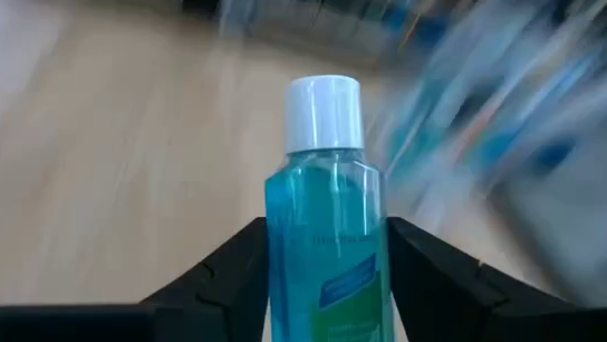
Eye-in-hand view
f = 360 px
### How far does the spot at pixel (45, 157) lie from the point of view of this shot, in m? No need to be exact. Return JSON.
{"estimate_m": 0.24}

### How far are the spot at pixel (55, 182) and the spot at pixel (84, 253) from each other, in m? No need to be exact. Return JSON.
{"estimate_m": 0.06}

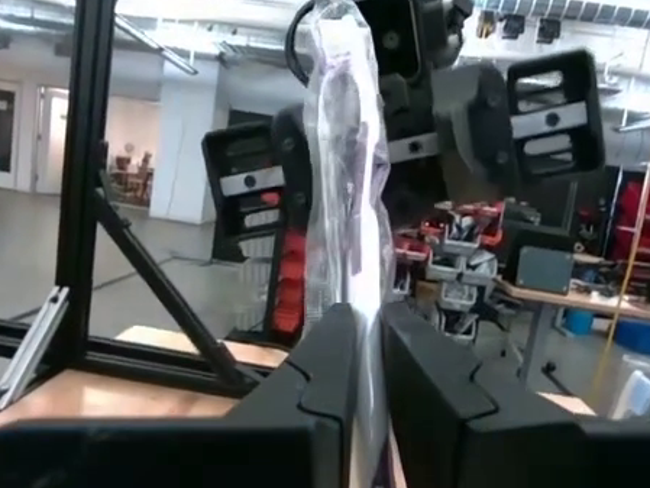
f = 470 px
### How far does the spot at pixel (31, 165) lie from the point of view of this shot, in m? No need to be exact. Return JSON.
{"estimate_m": 4.72}

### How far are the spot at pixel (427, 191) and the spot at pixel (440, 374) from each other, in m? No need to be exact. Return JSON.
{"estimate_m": 0.17}

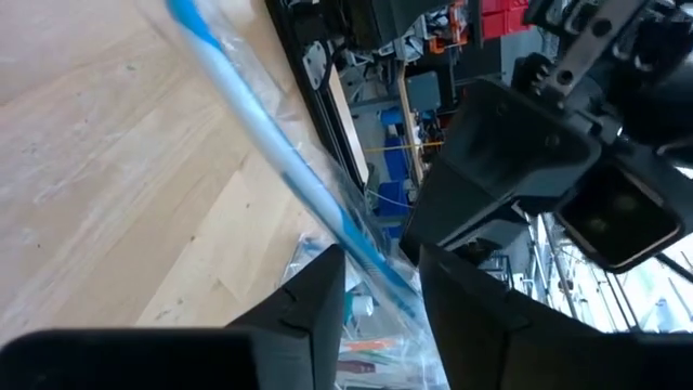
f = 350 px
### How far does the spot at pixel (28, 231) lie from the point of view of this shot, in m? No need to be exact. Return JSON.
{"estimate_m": 0.18}

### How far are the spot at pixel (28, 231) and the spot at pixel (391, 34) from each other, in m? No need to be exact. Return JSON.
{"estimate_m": 0.41}

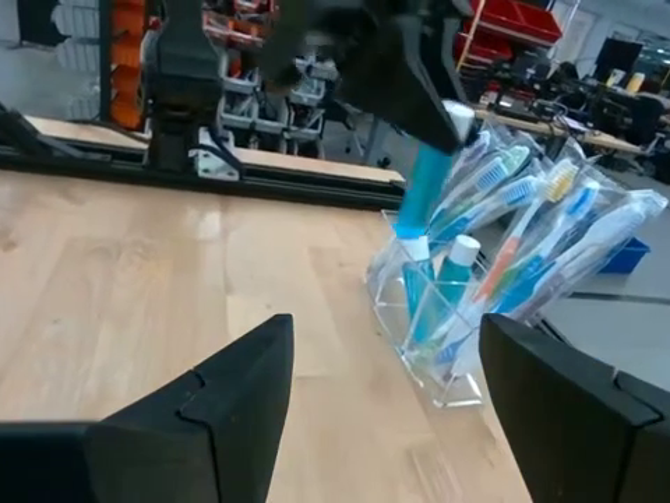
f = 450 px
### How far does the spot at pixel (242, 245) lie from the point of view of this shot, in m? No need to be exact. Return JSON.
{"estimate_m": 0.48}

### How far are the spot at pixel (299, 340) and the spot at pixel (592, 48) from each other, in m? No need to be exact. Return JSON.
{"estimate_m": 5.76}

